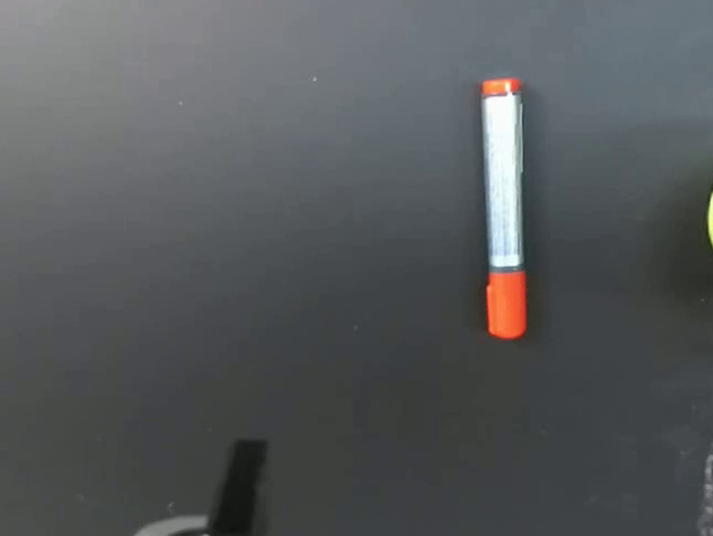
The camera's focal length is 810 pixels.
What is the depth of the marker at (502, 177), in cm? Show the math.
Real span ≈ 12.8 cm
Edges: (501, 78), (506, 338)
Span in the image = sqrt((506 - 501)^2 + (338 - 78)^2) = 260 px
Distance from the camera = focal length * real span / span in the image = 810 * 12.8 / 260 = 39.9 cm
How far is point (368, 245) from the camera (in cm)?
43.3
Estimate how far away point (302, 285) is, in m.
0.446
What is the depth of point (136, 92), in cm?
41.9
